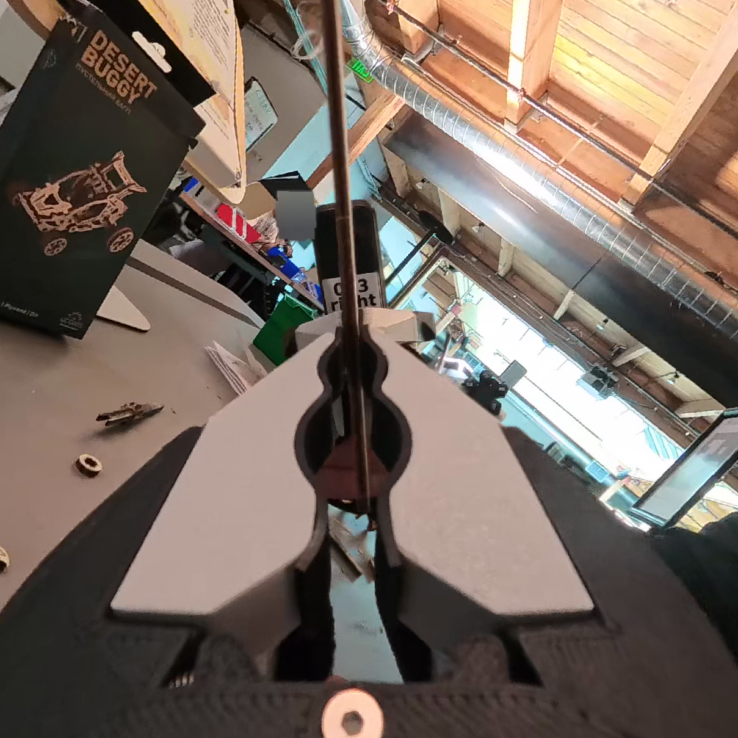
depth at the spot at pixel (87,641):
6 cm.
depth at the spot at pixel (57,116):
28 cm.
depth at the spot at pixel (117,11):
29 cm.
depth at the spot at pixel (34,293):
30 cm.
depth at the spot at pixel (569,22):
369 cm.
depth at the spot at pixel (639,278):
443 cm.
